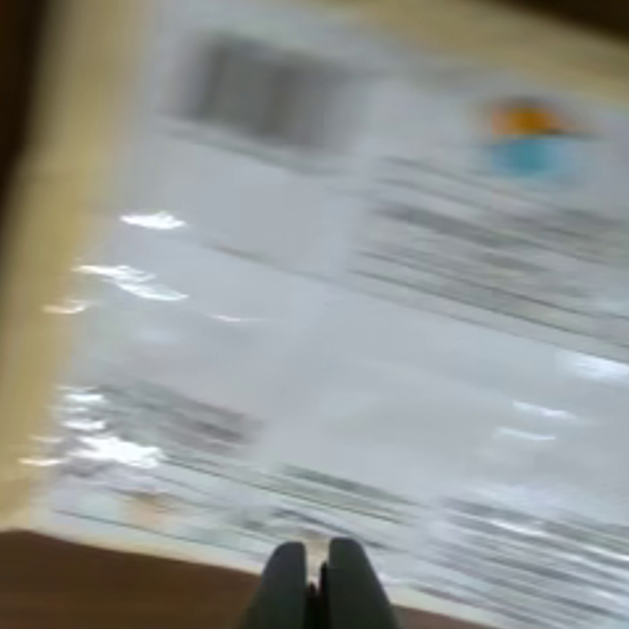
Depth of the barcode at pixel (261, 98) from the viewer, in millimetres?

Roughly 172 millimetres.

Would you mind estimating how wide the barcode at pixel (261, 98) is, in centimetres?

About 2.0 centimetres, judging by the image.

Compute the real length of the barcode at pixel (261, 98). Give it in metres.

It's 0.030 metres long.

